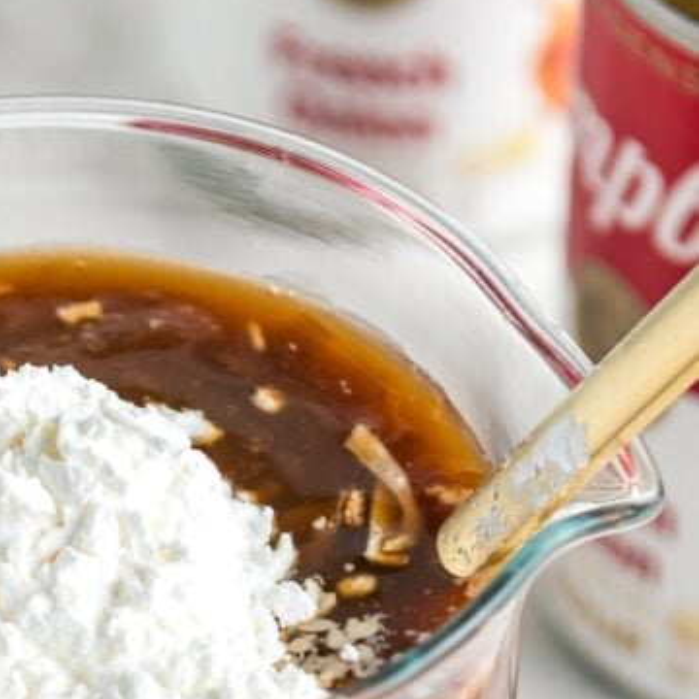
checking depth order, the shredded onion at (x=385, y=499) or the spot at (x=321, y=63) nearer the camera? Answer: The shredded onion at (x=385, y=499)
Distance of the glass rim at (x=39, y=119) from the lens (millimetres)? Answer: Roughly 557mm
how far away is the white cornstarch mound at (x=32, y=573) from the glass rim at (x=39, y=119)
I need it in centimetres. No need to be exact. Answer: Roughly 9cm
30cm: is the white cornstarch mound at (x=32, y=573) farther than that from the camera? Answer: Yes
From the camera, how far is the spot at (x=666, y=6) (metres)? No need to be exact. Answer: Roughly 0.60m
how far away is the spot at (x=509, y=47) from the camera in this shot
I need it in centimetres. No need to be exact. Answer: Roughly 72cm
